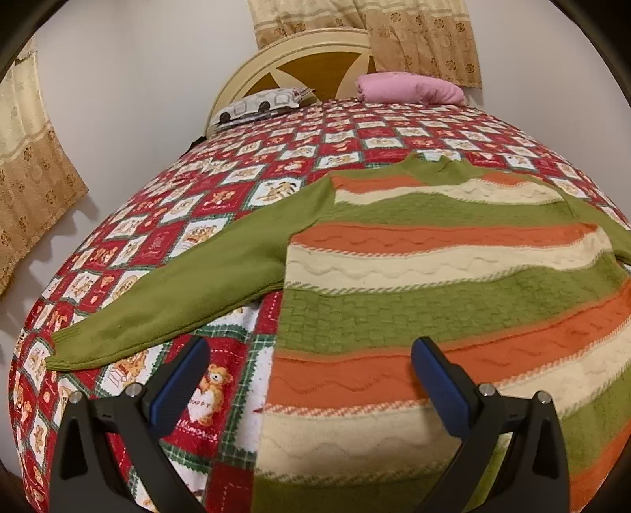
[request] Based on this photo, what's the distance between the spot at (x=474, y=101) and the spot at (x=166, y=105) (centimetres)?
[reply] 243.4 cm
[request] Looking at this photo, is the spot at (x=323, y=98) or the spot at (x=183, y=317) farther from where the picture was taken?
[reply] the spot at (x=323, y=98)
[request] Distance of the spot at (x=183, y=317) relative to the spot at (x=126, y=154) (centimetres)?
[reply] 194.3 cm
